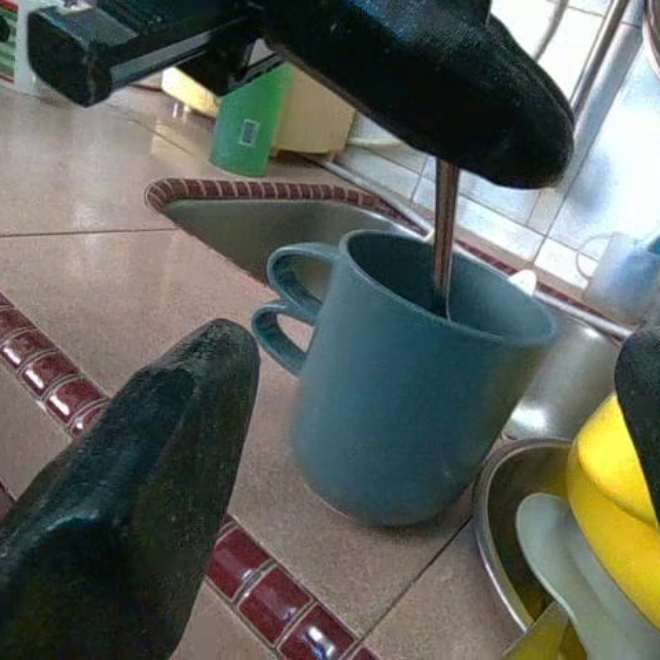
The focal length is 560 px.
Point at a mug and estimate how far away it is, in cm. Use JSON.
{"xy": [409, 395], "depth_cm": 18.7}
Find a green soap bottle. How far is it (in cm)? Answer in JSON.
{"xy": [249, 113], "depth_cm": 56.3}
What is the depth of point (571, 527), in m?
0.204
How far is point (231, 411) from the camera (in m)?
0.087
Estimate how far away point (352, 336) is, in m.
0.187
